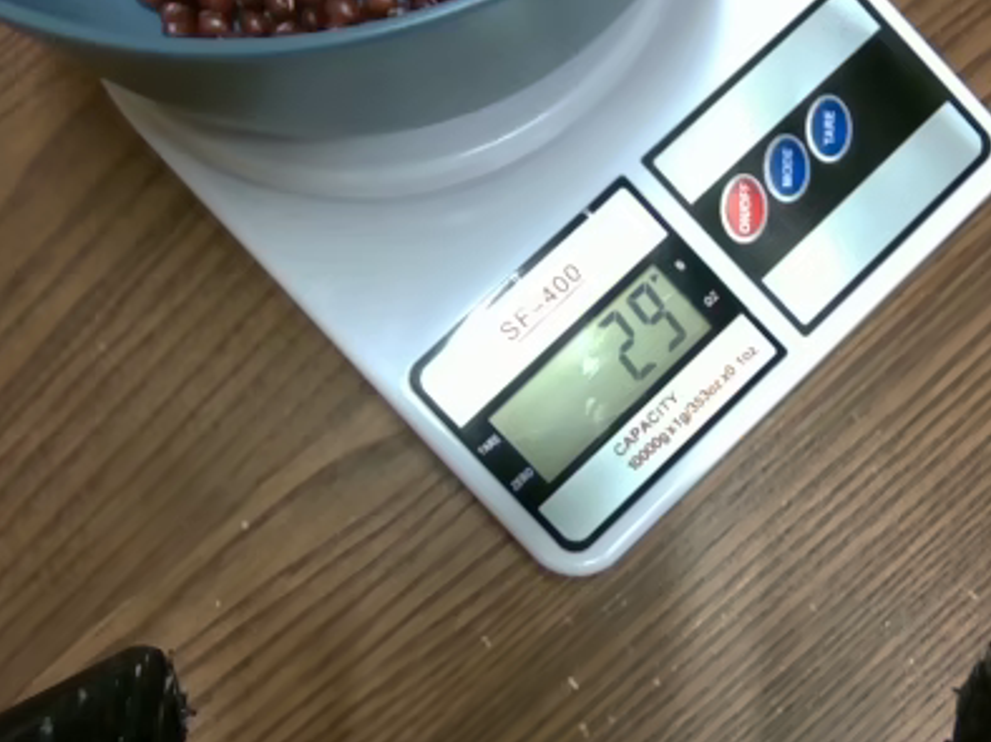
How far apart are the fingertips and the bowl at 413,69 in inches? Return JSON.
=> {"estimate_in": 3.6}
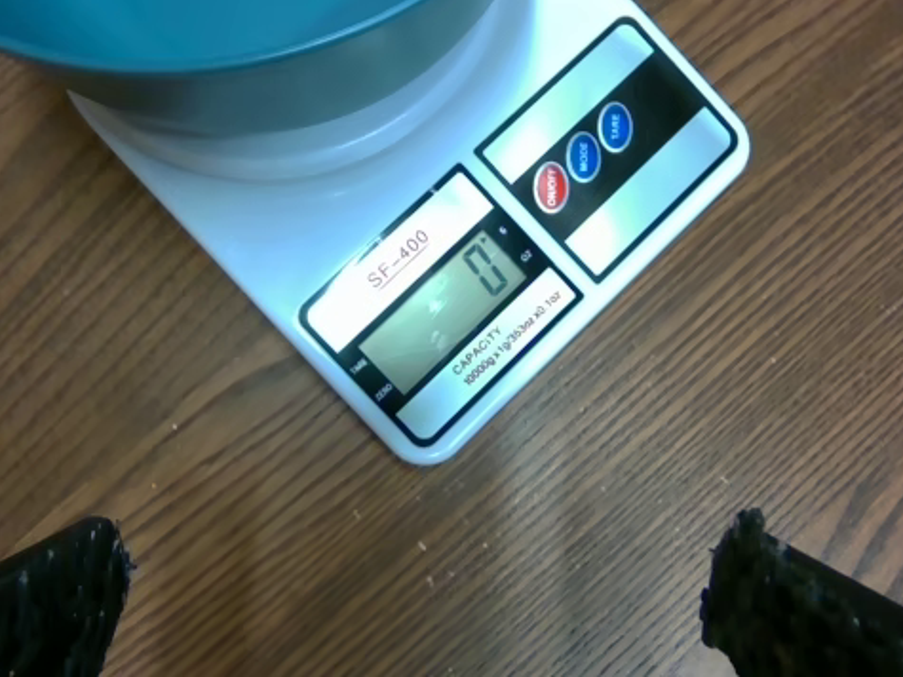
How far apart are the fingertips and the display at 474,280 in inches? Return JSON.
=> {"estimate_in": 4.1}
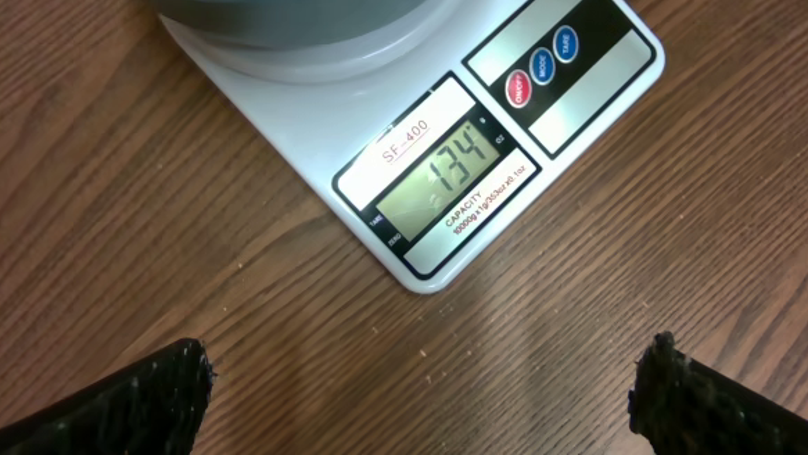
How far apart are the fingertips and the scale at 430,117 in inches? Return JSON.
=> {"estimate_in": 4.3}
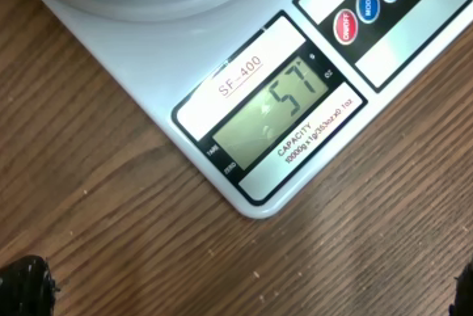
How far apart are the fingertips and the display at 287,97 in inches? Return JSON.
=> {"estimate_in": 4.0}
